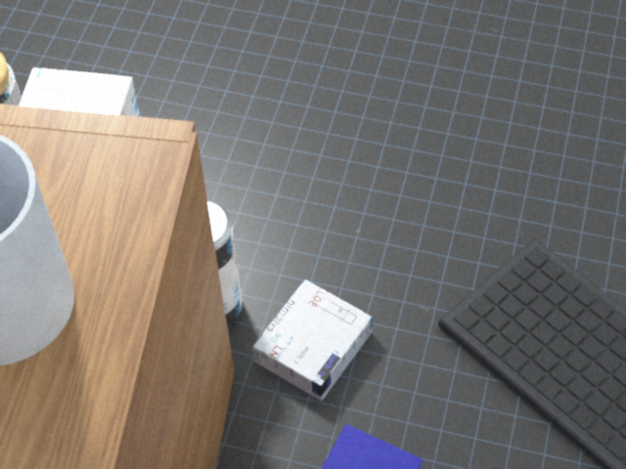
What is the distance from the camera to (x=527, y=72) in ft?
4.03

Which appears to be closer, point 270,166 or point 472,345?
point 472,345

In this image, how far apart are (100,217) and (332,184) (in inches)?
17.90

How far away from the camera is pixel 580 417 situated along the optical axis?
983 millimetres

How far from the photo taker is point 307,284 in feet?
3.44

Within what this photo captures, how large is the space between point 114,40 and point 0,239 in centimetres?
71.9

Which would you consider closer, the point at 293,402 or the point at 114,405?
the point at 114,405

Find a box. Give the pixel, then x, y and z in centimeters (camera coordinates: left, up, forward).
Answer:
[312,339], at (0.0, -9.2, 101.7)

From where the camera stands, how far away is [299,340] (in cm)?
101.7

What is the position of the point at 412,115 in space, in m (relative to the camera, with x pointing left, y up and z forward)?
(-0.102, 0.122, 1.198)

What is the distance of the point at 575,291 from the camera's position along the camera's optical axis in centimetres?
105.7

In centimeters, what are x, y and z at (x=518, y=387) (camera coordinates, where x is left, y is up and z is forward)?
(-17.7, -13.2, 100.5)

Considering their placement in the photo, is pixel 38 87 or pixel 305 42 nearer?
pixel 38 87

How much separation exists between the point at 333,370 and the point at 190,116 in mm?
344

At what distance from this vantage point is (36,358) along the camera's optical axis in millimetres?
666

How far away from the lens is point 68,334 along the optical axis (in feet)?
2.21

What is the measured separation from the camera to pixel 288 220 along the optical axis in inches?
44.31
